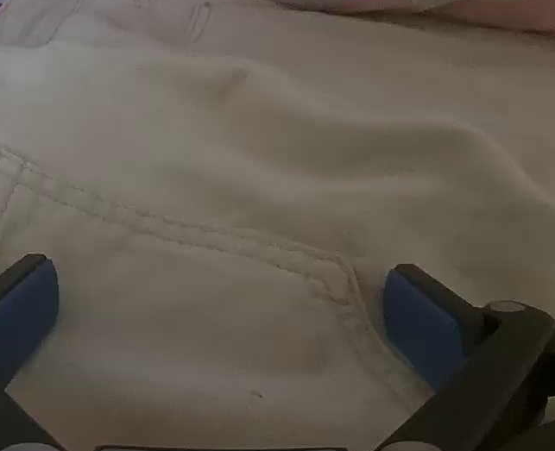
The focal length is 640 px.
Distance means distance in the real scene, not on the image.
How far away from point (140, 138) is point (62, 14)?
0.563 feet

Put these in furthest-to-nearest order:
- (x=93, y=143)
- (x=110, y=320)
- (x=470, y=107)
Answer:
1. (x=470, y=107)
2. (x=93, y=143)
3. (x=110, y=320)

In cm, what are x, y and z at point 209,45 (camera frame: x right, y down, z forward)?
(-3.4, -9.1, 31.9)

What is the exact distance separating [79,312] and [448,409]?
0.094 meters

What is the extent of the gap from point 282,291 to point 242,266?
0.038 ft

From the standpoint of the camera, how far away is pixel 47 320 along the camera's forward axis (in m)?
0.136

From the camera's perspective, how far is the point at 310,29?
0.335 meters

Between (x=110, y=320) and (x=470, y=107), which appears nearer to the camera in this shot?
(x=110, y=320)

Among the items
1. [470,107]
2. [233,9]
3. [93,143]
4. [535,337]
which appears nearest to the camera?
[535,337]

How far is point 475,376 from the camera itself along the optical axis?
0.085 meters

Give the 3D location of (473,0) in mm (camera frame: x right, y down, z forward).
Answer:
(109, -119, 327)

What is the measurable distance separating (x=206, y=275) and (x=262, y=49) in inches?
7.44

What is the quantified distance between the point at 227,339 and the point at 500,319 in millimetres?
66

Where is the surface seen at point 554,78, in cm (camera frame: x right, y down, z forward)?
(15.0, -7.4, 31.8)

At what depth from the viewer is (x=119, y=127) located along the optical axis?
0.606 feet

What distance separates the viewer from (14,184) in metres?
0.157

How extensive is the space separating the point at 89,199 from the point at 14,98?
0.049 metres

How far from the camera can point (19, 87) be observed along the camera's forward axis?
0.188m

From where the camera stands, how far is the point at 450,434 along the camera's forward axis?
0.073 meters

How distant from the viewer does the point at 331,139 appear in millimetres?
197

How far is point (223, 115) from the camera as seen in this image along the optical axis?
0.197m

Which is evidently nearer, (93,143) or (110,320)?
(110,320)

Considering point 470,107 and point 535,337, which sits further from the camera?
point 470,107
